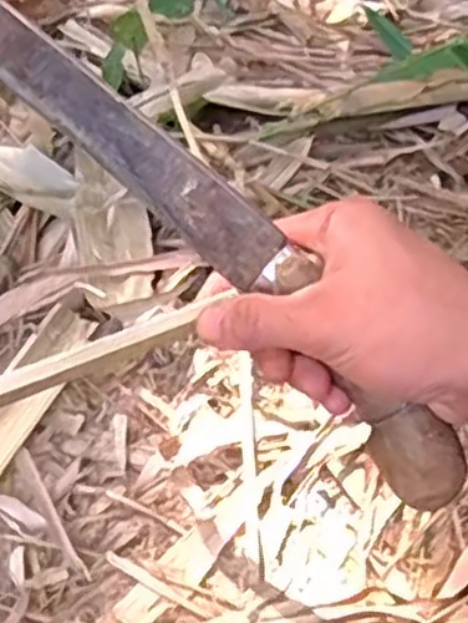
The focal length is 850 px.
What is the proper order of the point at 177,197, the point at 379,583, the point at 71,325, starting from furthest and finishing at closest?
the point at 71,325
the point at 379,583
the point at 177,197

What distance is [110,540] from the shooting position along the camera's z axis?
2.303 feet

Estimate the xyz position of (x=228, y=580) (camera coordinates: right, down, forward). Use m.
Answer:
(-0.005, 0.212, 0.680)

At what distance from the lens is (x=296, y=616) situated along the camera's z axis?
2.134ft

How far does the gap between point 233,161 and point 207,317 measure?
0.463 m

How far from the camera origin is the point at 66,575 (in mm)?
692

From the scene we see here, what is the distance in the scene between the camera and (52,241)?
0.795 meters

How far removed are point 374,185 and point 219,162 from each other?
0.147 meters

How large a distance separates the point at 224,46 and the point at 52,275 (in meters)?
0.392

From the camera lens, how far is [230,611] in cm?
66.7

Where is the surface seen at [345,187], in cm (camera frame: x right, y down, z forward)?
(10.5, -11.7, 80.0)

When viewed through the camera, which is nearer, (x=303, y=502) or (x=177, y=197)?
(x=177, y=197)

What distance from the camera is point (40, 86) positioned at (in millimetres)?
395

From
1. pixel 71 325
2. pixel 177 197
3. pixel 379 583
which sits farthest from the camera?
pixel 71 325

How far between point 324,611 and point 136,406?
22.5cm

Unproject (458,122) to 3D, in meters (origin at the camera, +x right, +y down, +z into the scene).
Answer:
(0.237, -0.199, 0.898)

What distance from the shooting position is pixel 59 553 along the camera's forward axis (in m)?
0.697

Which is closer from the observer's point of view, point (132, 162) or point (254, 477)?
point (132, 162)

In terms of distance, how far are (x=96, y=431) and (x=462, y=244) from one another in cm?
36.6

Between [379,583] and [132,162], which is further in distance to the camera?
[379,583]

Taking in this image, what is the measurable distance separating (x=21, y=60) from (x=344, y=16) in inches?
26.33

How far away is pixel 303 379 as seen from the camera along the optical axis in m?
0.362

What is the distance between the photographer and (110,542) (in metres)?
0.701
